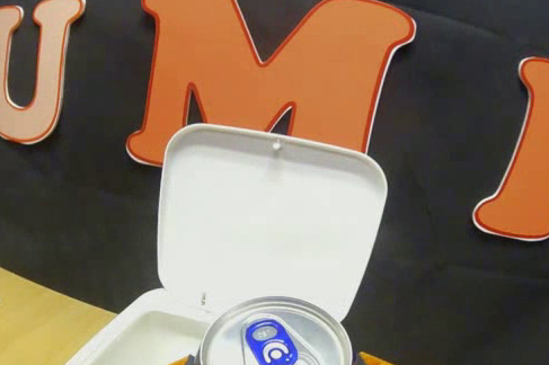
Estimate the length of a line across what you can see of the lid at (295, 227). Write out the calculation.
Physical size ≈ 19.4 cm
Edges: (159, 209), (374, 239)
Size in the image = √((374 − 159)² + (239 − 209)²) = 217 px
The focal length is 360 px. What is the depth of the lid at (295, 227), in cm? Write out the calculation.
Distance from the camera = focal length × physical size ÷ size in the image = 360 × 19.4 ÷ 217 = 32.2 cm
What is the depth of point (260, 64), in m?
0.408
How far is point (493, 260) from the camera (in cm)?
45.9
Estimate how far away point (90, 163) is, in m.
0.520
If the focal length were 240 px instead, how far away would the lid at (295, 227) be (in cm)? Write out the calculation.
Distance from the camera = focal length × physical size ÷ size in the image = 240 × 19.4 ÷ 217 = 21.5 cm
